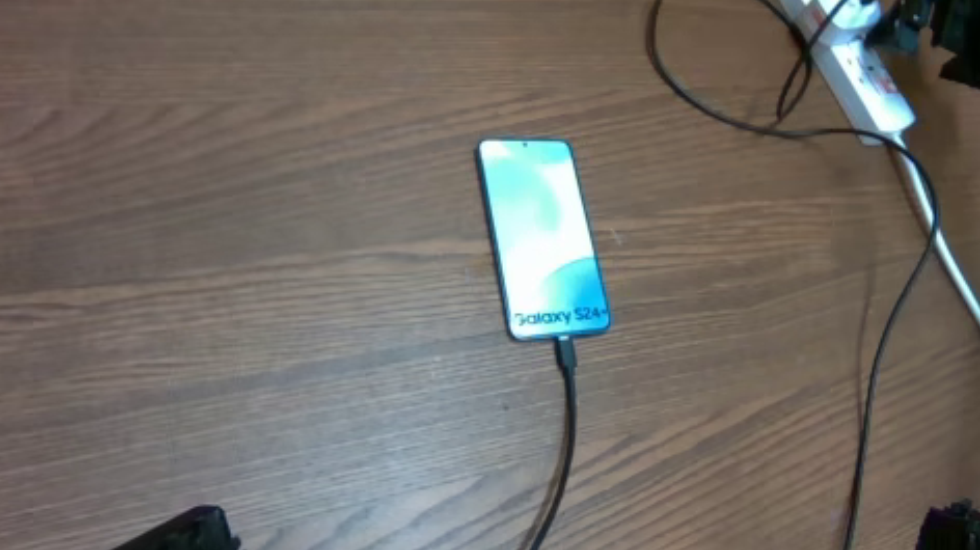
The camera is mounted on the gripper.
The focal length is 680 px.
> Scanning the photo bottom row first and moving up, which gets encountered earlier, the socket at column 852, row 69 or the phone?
The phone
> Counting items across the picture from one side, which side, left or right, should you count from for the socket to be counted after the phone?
Left
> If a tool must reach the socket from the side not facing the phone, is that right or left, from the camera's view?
Right
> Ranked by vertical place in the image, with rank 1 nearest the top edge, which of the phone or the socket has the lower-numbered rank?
The socket
